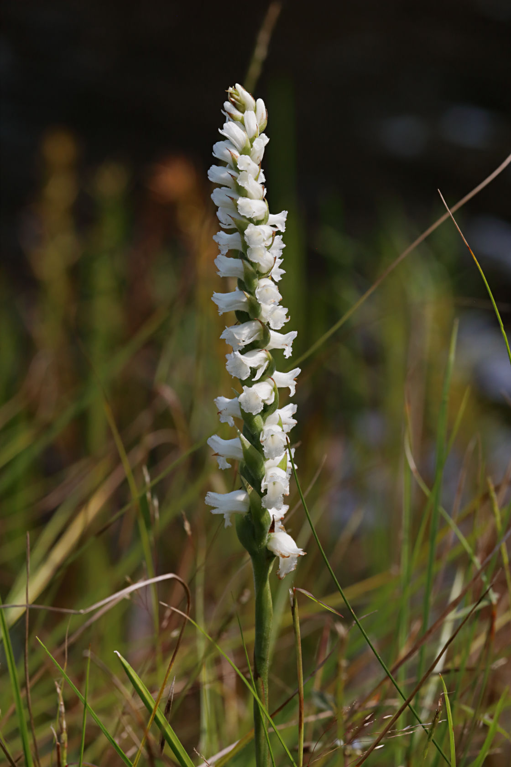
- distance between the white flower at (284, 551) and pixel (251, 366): 43mm
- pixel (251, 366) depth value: 187mm
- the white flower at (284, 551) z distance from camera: 187mm
